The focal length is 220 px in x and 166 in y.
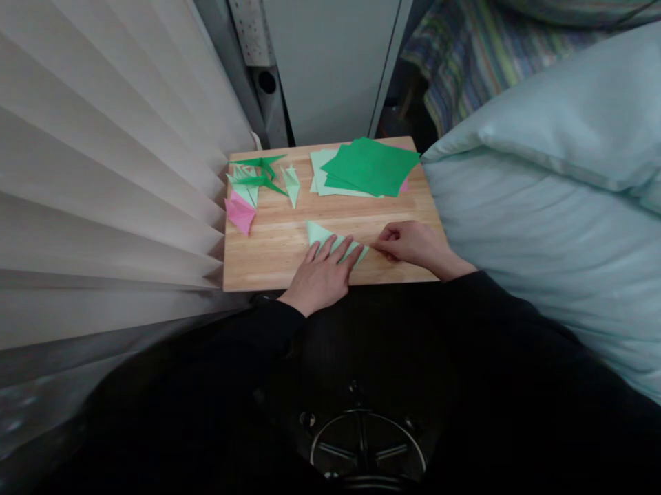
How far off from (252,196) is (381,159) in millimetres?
285

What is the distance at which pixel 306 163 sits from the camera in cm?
46.7

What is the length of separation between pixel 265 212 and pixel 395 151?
32.0 cm

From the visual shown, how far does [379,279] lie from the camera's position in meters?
0.384

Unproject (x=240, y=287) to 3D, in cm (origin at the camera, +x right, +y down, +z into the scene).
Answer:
(-16.1, 9.4, 37.2)

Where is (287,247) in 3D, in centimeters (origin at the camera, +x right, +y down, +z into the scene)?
(-8.0, 0.0, 39.5)

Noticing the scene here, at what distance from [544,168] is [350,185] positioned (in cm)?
28.0

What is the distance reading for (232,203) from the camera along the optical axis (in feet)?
1.272

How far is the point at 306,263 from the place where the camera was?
0.363 meters

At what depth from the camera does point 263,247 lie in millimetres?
393

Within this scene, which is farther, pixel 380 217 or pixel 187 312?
pixel 380 217

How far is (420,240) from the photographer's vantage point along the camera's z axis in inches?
11.88

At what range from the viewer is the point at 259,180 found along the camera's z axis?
16.73 inches

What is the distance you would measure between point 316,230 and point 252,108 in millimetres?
653

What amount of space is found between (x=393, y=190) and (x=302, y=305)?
0.334 metres

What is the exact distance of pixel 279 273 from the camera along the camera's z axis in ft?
1.244

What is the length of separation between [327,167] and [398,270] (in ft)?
1.017

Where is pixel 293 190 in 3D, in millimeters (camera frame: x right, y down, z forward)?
(-75, -151, 434)

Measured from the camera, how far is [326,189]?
43.9cm
